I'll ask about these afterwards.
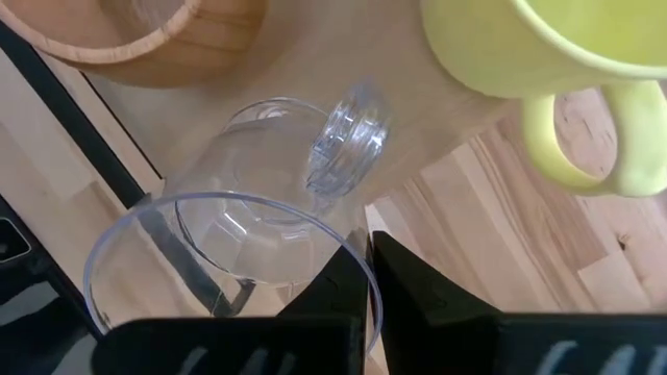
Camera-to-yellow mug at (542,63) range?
Roughly 0.087 m.
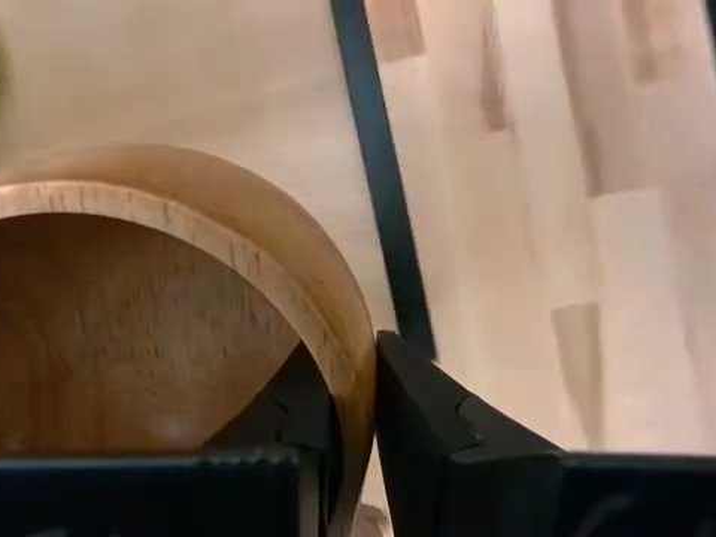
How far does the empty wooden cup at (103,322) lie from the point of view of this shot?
I'd estimate 0.123 m.
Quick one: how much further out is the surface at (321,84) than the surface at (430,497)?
Looks like 0.131 m.
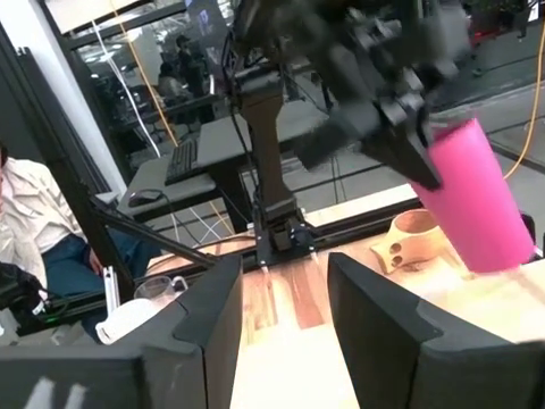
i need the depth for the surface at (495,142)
Looks like 3.021 m.
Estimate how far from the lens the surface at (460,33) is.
0.301 m, roughly.
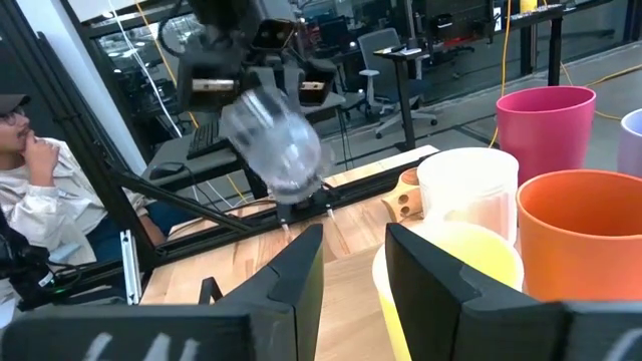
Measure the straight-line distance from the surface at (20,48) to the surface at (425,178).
Looks like 0.680 m.
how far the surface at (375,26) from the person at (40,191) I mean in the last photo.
Looks like 3.491 m.
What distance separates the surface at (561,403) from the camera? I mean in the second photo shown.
It's about 0.337 m away.
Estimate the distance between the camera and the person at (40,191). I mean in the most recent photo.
Close to 0.976 m.
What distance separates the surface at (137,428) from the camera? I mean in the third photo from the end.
Approximately 0.130 m.
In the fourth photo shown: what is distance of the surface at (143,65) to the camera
Its depth is about 3.491 m.
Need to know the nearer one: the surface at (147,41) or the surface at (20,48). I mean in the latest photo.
The surface at (20,48), I think.
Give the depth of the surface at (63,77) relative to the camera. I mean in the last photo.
Estimated at 0.589 m.
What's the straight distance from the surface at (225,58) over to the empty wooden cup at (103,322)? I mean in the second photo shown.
They're about 0.132 m apart.
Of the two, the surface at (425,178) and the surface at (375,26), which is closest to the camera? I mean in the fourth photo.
Pretty sure it's the surface at (425,178).
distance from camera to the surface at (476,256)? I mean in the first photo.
Looks like 0.325 m.
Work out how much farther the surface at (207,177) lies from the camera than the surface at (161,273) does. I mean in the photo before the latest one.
Around 0.398 m deeper.
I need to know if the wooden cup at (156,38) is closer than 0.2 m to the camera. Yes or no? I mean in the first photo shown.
Yes.
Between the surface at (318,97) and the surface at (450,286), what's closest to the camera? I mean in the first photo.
Going with the surface at (450,286).
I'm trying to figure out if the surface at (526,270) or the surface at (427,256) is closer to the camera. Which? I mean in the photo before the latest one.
The surface at (526,270) is closest.
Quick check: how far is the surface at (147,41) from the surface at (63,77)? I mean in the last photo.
The distance is about 3.456 m.
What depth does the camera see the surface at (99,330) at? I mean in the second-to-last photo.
The camera is 0.645 m from the surface at (99,330).
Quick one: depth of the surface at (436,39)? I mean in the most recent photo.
The surface at (436,39) sits about 2.231 m away.
